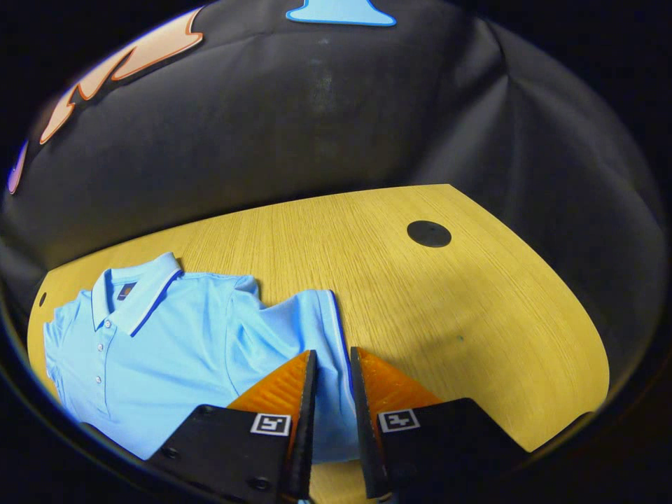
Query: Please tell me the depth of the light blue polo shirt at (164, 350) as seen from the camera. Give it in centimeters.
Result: I'd say 13.6 cm.
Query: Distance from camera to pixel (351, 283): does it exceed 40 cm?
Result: nope
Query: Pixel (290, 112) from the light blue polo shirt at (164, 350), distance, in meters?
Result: About 0.337 m apart.
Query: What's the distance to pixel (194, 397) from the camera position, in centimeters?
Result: Its depth is about 10.4 cm.
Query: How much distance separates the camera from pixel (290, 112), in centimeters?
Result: Looks like 23.5 cm.
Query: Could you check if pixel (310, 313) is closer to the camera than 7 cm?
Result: nope
